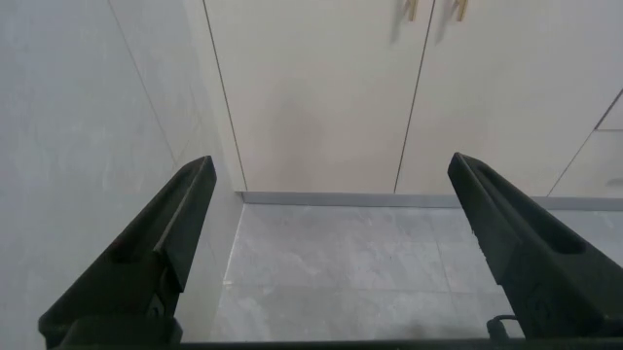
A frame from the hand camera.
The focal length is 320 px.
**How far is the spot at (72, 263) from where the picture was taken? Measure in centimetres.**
33.7 centimetres

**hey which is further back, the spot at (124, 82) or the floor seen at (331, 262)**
The floor seen at (331, 262)

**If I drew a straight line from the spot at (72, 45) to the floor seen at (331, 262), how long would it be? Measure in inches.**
27.3 inches

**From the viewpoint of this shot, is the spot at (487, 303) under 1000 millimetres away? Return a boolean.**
True

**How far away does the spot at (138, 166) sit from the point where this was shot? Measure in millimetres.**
454 millimetres

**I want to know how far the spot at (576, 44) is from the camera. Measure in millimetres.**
576 millimetres

